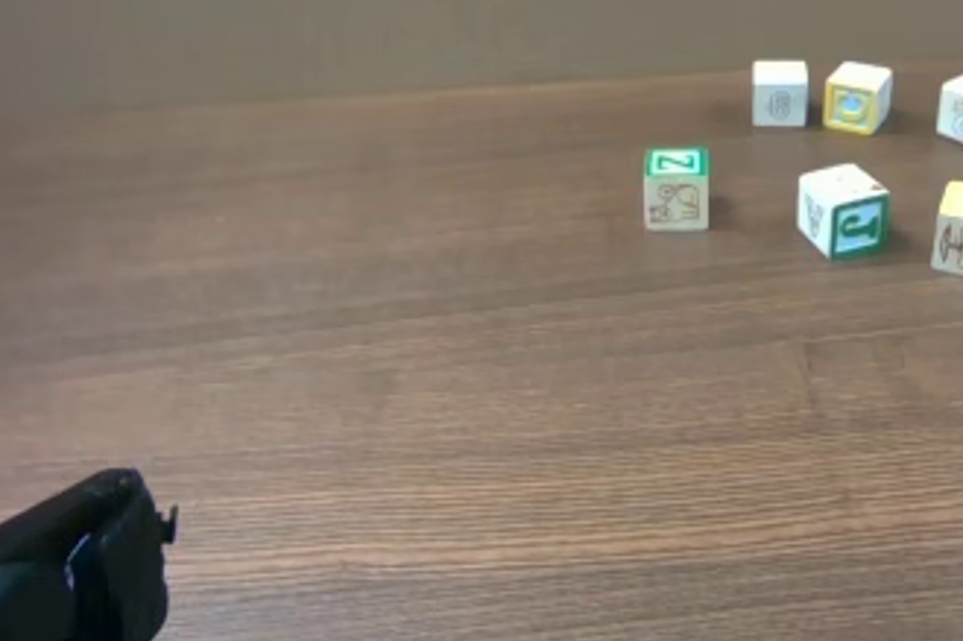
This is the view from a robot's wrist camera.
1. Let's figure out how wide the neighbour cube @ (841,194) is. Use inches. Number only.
1.5
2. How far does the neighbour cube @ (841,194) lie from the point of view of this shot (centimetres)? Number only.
42.7
